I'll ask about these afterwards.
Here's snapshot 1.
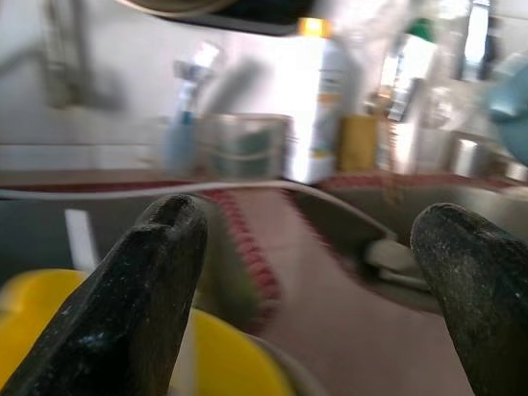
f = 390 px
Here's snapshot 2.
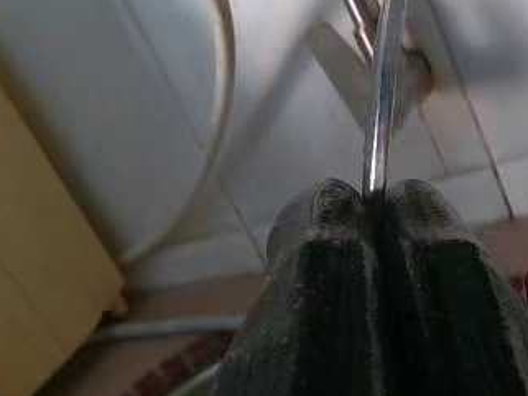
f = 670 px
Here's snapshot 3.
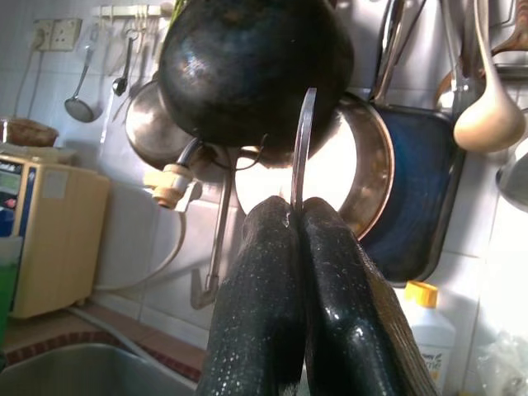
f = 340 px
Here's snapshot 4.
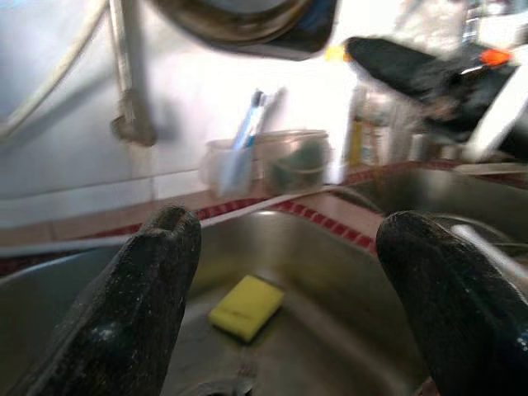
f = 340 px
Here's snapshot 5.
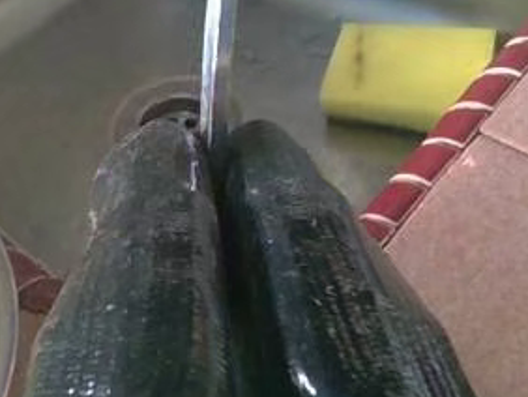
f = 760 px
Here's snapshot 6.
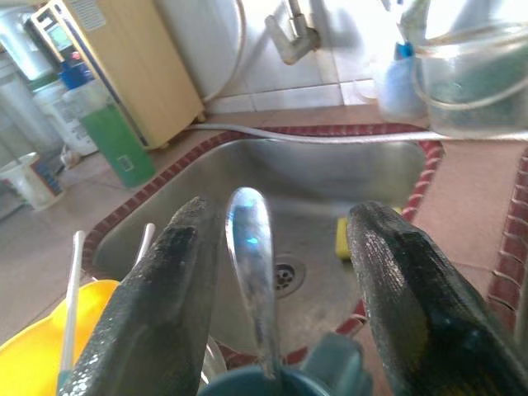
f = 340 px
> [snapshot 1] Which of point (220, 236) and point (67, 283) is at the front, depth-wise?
Looking at point (220, 236) and point (67, 283), what sits nearer the lens is point (67, 283).
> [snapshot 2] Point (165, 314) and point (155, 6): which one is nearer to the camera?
Of point (165, 314) and point (155, 6), nearest the camera position is point (155, 6).
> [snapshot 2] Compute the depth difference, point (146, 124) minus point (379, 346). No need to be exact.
The depth of point (146, 124) minus the depth of point (379, 346) comes out to 423 mm.
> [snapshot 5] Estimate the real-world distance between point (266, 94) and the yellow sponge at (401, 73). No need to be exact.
The estimated distance from the yellow sponge at (401, 73) to point (266, 94) is 89 mm.
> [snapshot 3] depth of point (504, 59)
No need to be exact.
The estimated depth of point (504, 59) from the camera is 478 mm.
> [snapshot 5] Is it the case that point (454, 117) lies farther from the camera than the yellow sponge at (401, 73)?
No.
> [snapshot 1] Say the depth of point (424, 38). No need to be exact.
The camera is separated from point (424, 38) by 561 mm.
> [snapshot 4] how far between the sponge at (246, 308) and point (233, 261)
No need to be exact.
The sponge at (246, 308) and point (233, 261) are 69 mm apart.
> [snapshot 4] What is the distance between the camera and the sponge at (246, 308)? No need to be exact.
The sponge at (246, 308) has a depth from the camera of 473 mm.
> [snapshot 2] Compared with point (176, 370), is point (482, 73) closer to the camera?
Yes.
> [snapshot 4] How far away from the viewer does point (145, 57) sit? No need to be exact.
The distance from the camera to point (145, 57) is 414 mm.
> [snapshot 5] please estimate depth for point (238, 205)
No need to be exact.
Measured from the camera, point (238, 205) is 81 mm away.
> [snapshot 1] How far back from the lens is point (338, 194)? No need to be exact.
Point (338, 194) sits 591 mm from the camera.
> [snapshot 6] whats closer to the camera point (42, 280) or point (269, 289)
Out of point (42, 280) and point (269, 289), closest to the camera is point (269, 289).
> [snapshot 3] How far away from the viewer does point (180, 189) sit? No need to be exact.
Along the camera's viewing axis, point (180, 189) is 422 mm out.
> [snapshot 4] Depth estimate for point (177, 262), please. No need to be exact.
The camera is separated from point (177, 262) by 80 mm.
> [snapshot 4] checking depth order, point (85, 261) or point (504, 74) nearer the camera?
Of point (504, 74) and point (85, 261), the one nearer the lens is point (504, 74).
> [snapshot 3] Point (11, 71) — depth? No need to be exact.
The photo places point (11, 71) at a depth of 886 mm.
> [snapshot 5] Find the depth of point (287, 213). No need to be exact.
From the lens, point (287, 213) is about 74 mm away.
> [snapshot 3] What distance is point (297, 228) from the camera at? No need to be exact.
Measured from the camera, point (297, 228) is 83 mm away.
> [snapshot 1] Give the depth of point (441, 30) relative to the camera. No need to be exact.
From the lens, point (441, 30) is about 530 mm away.
